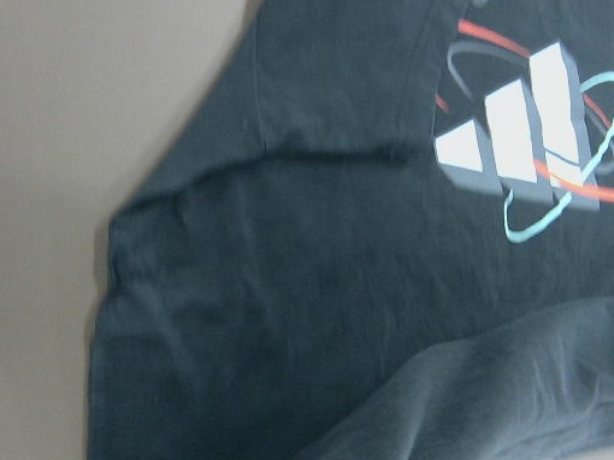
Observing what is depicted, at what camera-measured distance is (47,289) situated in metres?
0.266

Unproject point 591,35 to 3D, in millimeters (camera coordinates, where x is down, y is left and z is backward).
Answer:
(-147, -215, -411)

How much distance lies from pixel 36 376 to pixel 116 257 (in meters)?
0.065

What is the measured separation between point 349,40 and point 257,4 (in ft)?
0.187

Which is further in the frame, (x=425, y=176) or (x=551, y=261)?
(x=551, y=261)

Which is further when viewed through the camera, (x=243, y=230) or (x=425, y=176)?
(x=425, y=176)

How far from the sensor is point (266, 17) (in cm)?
29.8

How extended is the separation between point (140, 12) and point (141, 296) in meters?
0.139

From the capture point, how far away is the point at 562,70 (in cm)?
40.0

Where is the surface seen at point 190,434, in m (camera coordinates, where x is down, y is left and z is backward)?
(0.107, 0.061, -0.299)

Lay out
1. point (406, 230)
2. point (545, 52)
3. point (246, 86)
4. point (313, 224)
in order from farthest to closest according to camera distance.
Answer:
point (545, 52) > point (406, 230) > point (313, 224) > point (246, 86)

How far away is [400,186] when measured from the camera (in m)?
0.344

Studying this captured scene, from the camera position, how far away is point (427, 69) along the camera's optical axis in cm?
34.6

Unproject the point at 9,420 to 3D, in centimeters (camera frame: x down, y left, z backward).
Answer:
(8.7, 13.6, -26.3)

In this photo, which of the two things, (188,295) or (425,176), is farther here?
(425,176)

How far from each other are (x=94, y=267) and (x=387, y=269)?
16.7cm

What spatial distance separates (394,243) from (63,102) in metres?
0.198

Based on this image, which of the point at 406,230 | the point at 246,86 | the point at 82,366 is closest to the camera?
the point at 82,366

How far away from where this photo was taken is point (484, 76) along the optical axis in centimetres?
36.7

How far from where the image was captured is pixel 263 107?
30.1 cm

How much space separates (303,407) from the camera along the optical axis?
32.6 cm

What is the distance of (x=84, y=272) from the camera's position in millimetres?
273

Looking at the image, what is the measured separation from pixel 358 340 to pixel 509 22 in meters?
0.237
